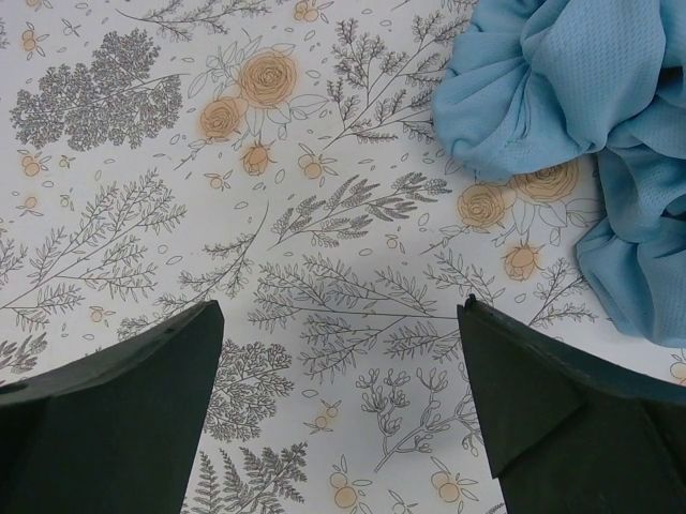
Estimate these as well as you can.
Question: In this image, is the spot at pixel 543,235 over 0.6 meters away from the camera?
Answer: Nope

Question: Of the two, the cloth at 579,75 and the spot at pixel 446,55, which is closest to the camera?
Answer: The cloth at 579,75

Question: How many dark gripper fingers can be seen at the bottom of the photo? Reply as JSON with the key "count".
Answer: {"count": 2}

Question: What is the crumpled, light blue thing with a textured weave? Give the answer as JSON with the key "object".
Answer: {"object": "cloth"}

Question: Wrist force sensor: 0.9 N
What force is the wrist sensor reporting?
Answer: 0.9 N

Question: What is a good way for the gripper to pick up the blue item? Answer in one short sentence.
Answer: Pinch one of its raised folds and lift it slowly.

